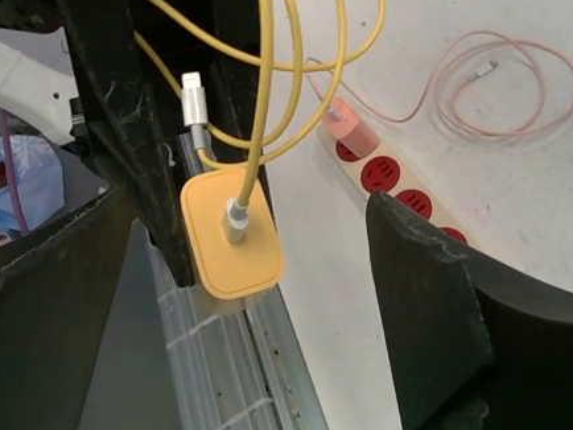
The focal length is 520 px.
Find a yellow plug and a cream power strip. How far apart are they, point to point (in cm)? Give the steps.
Yellow plug: at (238, 260), depth ≈ 16.4 cm
Cream power strip: at (382, 170), depth ≈ 46.4 cm
Difference in the image plane ≈ 11.1 cm
Depth difference = 46.4 − 16.4 = 30.0 cm
Straight-line distance = √(difference in the image plane² + depth difference²) = √(11.1² + 30.0²) = 32.0 cm
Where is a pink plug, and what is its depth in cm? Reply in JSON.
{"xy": [343, 122], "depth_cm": 45.6}
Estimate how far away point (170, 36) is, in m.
0.208
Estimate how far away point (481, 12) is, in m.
0.522
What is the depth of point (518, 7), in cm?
50.3
